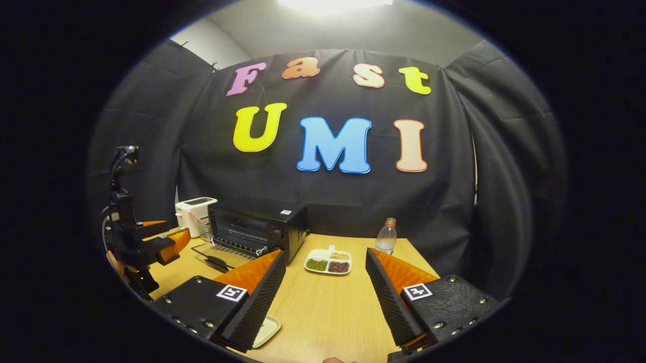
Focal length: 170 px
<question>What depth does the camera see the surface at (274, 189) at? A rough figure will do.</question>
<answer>71 centimeters</answer>
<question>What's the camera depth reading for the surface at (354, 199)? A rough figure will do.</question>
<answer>68 centimeters</answer>
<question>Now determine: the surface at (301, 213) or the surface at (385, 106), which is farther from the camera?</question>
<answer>the surface at (385, 106)</answer>
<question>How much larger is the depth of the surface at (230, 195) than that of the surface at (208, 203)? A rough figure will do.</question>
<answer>17 centimeters</answer>
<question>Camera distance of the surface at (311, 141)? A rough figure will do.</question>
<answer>68 centimeters</answer>
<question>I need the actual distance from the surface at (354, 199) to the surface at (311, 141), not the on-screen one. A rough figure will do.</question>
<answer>34 centimeters</answer>
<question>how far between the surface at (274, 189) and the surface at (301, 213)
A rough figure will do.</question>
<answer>23 centimeters</answer>
